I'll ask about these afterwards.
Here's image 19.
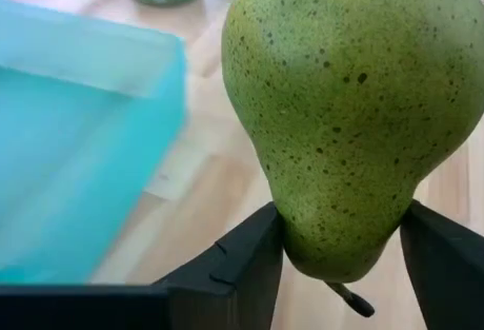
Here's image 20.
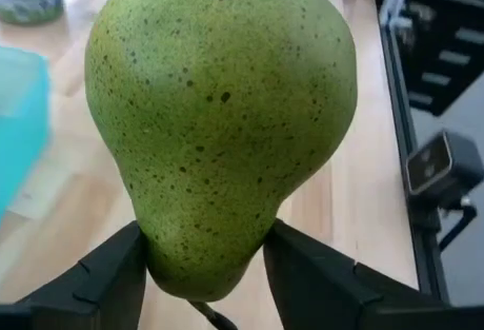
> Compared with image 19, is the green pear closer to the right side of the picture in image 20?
no
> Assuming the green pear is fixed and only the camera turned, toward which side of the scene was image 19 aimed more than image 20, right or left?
left
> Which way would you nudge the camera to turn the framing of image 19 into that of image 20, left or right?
right
